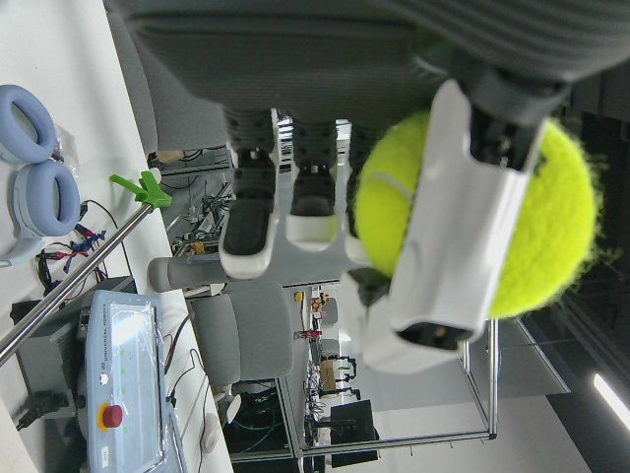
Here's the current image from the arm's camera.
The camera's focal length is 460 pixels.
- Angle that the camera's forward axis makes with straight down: 86°
